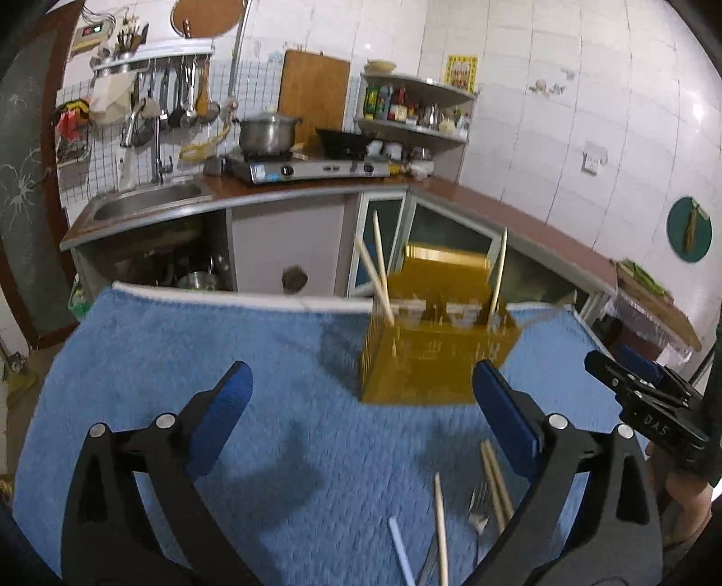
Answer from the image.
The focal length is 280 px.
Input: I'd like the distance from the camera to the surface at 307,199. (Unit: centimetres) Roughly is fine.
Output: 108
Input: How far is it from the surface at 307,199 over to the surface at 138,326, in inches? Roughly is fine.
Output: 35
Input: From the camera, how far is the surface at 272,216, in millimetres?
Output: 1013
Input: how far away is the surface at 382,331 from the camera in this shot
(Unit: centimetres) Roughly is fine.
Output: 24
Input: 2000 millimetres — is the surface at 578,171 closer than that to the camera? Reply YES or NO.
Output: YES
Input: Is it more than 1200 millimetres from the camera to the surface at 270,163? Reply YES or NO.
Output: NO
